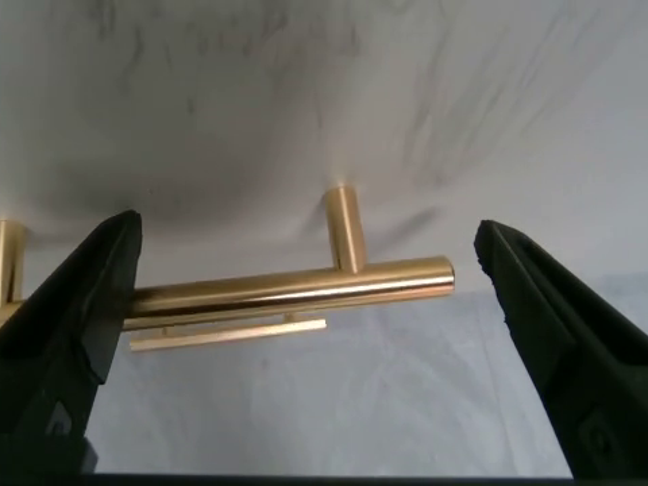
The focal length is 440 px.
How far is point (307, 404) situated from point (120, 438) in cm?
21.6

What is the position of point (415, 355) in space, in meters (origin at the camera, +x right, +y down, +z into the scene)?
(0.115, 0.144, 0.578)

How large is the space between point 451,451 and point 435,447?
21mm

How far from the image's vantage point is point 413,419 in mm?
555

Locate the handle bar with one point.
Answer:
(176, 297)

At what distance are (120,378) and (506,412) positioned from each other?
478 millimetres

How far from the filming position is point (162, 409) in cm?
49.3

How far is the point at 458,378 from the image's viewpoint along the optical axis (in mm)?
582

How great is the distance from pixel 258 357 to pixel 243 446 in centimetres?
10.1

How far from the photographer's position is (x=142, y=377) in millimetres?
498

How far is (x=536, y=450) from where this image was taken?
1.895ft

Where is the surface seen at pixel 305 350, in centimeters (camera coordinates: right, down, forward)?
(-2.4, 13.4, 55.0)

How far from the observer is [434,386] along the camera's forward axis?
0.573 metres

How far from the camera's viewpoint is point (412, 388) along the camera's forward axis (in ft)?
1.856

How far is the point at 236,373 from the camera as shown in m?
0.524
